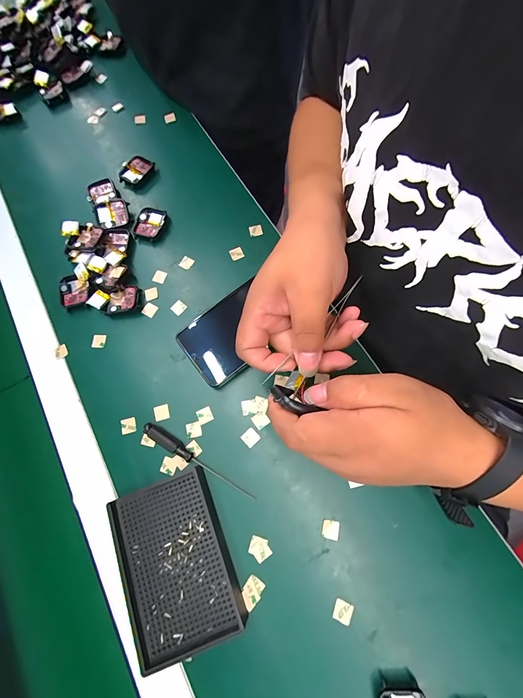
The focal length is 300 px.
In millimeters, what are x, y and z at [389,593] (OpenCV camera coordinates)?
(114, 217, 267)

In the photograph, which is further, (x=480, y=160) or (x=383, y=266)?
(x=383, y=266)

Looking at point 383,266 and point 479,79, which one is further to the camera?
point 383,266

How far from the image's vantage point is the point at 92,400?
338 mm

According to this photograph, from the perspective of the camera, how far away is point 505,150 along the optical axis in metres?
0.154

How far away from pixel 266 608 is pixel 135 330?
0.309 m

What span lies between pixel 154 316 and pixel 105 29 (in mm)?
546

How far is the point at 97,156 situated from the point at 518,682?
0.740 m

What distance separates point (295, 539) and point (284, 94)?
0.597 metres

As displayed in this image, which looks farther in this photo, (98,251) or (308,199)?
(98,251)

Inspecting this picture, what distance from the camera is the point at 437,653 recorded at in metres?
0.252

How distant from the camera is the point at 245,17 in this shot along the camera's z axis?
35.9cm

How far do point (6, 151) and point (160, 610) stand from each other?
2.060ft

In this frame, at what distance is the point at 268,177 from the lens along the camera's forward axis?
0.541 meters

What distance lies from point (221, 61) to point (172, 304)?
0.321m

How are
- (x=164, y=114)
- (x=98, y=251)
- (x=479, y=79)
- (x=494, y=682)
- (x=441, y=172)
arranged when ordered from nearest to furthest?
(x=479, y=79), (x=441, y=172), (x=494, y=682), (x=98, y=251), (x=164, y=114)

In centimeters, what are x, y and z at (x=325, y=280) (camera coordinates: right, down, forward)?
(4.5, -4.9, 21.4)

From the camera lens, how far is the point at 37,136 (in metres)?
0.479

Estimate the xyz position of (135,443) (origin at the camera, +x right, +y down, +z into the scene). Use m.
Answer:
(-0.134, 0.100, 0.319)

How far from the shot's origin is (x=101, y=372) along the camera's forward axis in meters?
0.344

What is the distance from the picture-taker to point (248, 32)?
0.370 m

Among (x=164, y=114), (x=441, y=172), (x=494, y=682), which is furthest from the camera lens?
(x=164, y=114)

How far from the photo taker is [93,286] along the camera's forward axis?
36.5 centimetres
